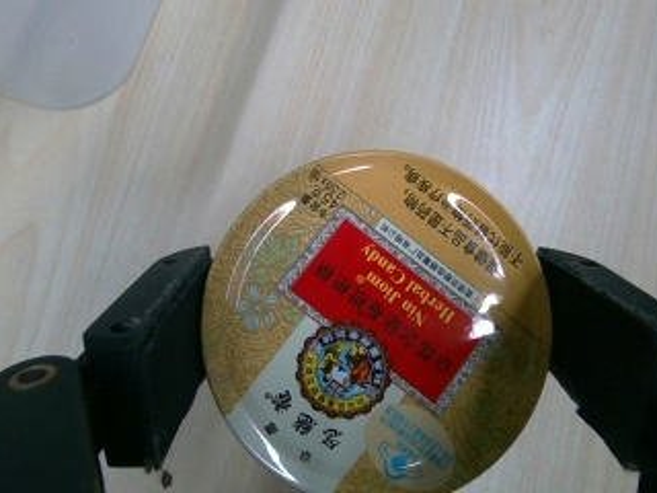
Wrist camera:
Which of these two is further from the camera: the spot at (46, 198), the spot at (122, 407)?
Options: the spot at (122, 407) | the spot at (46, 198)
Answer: the spot at (46, 198)
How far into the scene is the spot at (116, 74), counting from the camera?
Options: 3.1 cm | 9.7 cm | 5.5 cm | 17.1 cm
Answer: 17.1 cm
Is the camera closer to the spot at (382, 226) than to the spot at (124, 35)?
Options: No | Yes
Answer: Yes
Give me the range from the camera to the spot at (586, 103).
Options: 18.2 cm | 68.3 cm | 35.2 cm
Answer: 18.2 cm
